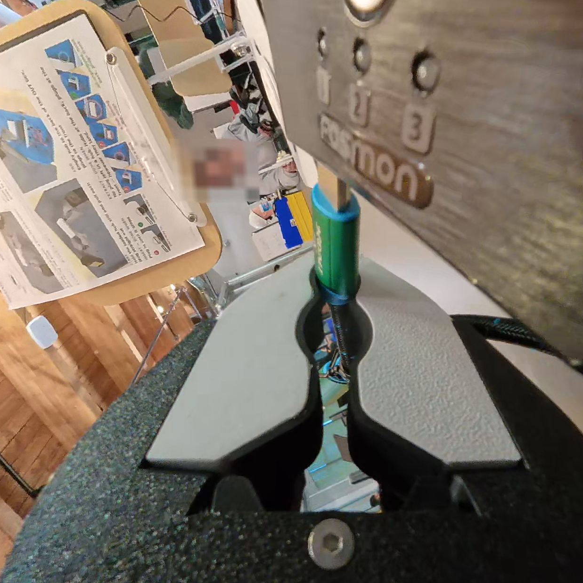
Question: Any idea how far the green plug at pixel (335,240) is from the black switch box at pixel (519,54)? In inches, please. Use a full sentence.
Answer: The 3D distance between the green plug at pixel (335,240) and the black switch box at pixel (519,54) comes to 2.6 inches.

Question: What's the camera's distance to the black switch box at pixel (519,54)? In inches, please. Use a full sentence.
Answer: The black switch box at pixel (519,54) has a depth from the camera of 1.1 inches.

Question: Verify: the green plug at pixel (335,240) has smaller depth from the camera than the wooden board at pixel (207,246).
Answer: yep

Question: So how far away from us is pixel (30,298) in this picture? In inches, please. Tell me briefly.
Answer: From the lens, pixel (30,298) is about 26.1 inches away.

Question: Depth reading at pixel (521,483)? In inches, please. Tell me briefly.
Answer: The z-distance from the camera to pixel (521,483) is 2.2 inches.

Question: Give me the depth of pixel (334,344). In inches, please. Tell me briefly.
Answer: The range from the camera to pixel (334,344) is 152.5 inches.

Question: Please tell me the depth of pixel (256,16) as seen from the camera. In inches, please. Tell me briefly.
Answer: The distance between the lens and pixel (256,16) is 14.7 inches.

